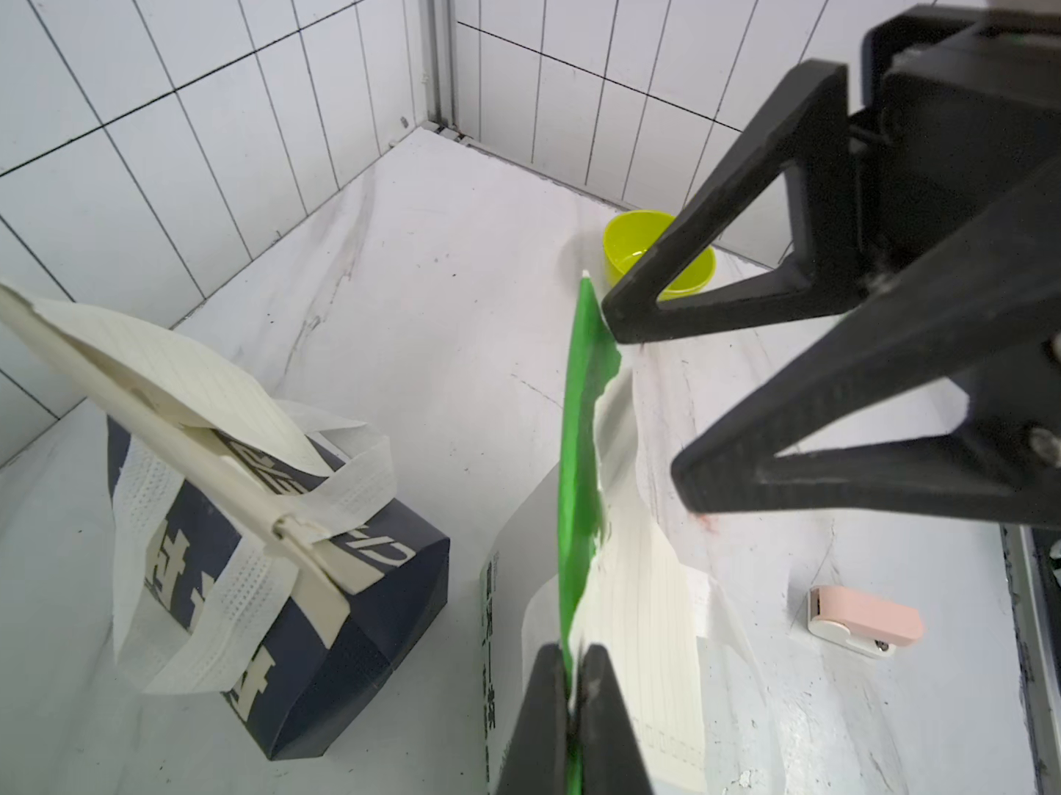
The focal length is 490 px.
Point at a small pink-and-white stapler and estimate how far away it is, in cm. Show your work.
Pixel: (872, 626)
Edge pixels: (854, 650), (872, 595)
Span in pixels = sqrt((872 - 854)^2 + (650 - 595)^2) = 58 px
True span: about 4.2 cm
Distance from the camera = focal length * true span / span in pixels = 490 * 4.2 / 58 = 35.5 cm
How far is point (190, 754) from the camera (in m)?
0.26
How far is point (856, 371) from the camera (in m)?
0.08
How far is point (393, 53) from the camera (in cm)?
54.9
